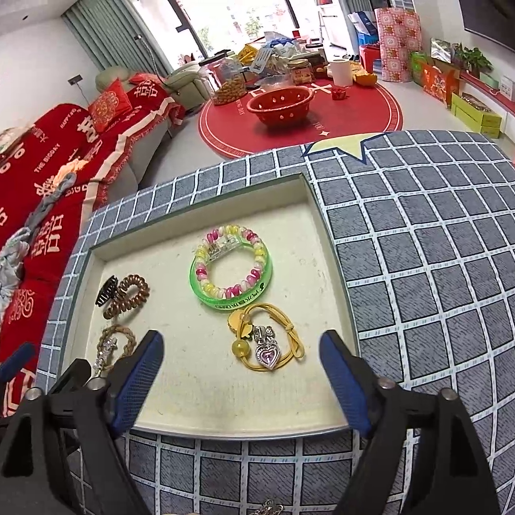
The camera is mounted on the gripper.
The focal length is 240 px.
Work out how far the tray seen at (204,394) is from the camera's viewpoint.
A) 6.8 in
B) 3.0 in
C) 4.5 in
A

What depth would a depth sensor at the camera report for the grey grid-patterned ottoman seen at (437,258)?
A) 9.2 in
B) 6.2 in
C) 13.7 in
B

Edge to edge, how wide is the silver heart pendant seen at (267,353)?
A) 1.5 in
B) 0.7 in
B

